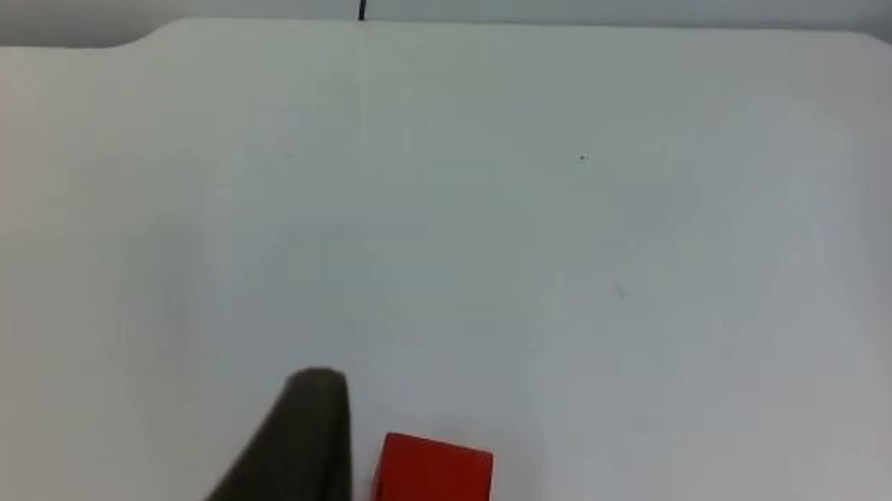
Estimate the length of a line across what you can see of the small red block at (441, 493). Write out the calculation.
Physical size ≈ 4.8 cm
Edge pixels: (373, 486), (487, 499)
Size in pixels = √((487 − 373)² + (499 − 486)²) = 115 px
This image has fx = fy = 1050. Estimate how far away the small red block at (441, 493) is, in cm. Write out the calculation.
Distance from the camera = focal length × physical size / size in pixels = 1050 × 4.8 / 115 = 43.8 cm
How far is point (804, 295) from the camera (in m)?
0.595
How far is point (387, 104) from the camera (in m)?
0.649
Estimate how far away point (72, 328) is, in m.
0.530
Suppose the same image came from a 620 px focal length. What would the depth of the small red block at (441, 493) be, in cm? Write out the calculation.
Distance from the camera = focal length × physical size / size in pixels = 620 × 4.8 / 115 = 25.9 cm
